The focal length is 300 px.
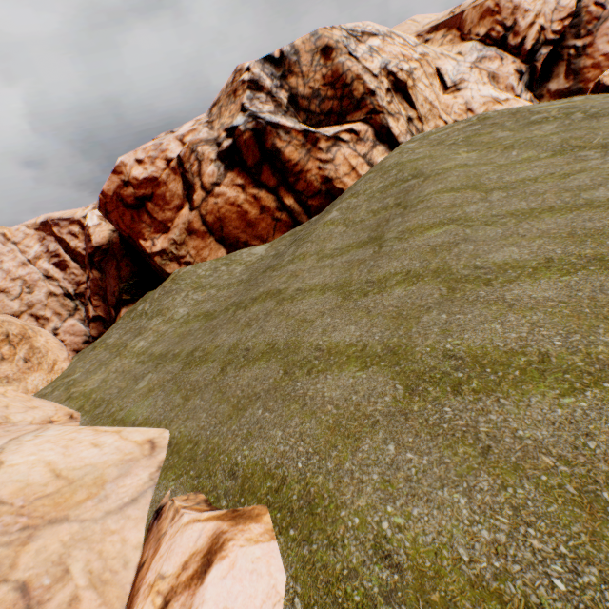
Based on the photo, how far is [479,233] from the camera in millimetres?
8602

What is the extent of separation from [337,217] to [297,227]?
748 cm

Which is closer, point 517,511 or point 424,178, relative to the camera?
point 517,511

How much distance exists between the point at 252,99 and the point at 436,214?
2019 centimetres

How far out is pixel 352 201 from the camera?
17688 millimetres

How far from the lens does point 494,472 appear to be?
341cm

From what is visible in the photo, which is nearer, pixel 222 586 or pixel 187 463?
pixel 222 586

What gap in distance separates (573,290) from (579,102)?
753 inches

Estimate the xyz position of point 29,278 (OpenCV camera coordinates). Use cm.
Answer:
(-4280, -407, 4731)

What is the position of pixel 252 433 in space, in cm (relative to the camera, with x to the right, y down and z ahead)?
(-100, 250, 590)

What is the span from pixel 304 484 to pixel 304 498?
0.20 metres

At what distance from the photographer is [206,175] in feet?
78.6

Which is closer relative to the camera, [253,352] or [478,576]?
[478,576]

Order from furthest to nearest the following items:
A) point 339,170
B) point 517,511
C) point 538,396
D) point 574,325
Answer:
point 339,170, point 574,325, point 538,396, point 517,511

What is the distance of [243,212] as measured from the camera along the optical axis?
78.7 feet

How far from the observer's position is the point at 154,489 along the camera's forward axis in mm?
6207

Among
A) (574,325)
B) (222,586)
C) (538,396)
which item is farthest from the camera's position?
(574,325)

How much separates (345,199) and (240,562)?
17.8 meters

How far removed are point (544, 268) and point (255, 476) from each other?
6.79 meters

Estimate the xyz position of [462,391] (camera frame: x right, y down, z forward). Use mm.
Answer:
(2319, 1274, 4457)

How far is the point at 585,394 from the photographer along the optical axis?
3.69m

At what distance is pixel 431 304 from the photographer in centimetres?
673

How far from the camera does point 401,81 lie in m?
24.9
